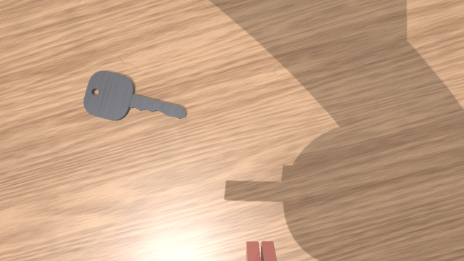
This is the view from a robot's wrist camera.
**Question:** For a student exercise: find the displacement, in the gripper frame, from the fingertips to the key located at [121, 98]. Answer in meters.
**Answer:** left by 0.07 m / up by 0.03 m / forward by 0.09 m

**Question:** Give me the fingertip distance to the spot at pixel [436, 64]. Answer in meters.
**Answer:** about 0.14 m

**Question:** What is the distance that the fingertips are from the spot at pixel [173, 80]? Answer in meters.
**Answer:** about 0.11 m

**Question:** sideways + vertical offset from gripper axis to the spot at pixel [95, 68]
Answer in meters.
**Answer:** left by 0.09 m / up by 0.05 m

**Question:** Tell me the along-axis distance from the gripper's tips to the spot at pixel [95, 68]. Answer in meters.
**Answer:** about 0.10 m

